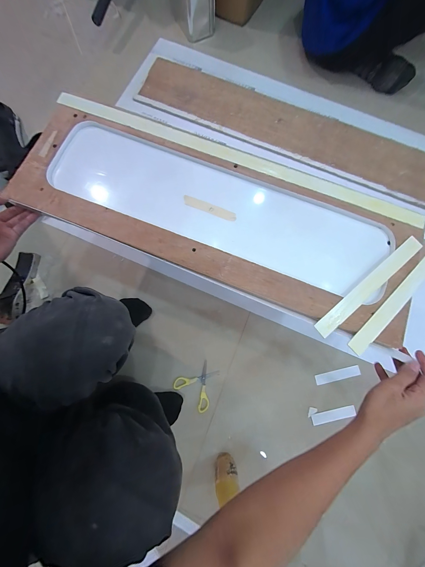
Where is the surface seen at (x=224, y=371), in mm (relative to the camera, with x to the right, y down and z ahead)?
(36, 240, 601)

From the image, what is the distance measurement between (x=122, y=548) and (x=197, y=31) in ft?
4.177

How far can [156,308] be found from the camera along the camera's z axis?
623 millimetres

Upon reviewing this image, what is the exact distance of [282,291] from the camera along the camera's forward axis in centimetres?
34.0

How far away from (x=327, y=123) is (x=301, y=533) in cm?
97.3

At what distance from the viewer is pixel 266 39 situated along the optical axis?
27.37 inches

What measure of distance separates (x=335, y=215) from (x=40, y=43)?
50.56 inches

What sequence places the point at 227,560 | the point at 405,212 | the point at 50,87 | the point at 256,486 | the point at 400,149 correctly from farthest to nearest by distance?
the point at 50,87 > the point at 400,149 > the point at 405,212 > the point at 256,486 > the point at 227,560

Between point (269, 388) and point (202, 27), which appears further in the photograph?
point (202, 27)

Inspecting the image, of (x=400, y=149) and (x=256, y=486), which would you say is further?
(x=400, y=149)

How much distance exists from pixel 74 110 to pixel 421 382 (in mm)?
755

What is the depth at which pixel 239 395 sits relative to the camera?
0.601 m

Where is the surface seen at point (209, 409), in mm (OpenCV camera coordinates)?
(-4, 335, 589)

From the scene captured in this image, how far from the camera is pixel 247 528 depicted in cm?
24.7

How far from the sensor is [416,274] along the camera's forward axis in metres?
0.340

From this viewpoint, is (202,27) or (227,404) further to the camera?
(202,27)

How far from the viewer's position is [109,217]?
36.5 centimetres

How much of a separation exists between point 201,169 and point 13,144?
694 millimetres

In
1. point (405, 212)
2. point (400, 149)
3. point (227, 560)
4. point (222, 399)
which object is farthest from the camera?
point (400, 149)

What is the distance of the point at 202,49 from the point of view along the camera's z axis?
0.756 m

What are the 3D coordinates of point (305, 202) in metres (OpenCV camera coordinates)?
(0.175, -0.152, 0.374)

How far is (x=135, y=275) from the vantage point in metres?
0.631

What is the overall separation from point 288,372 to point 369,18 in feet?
3.439
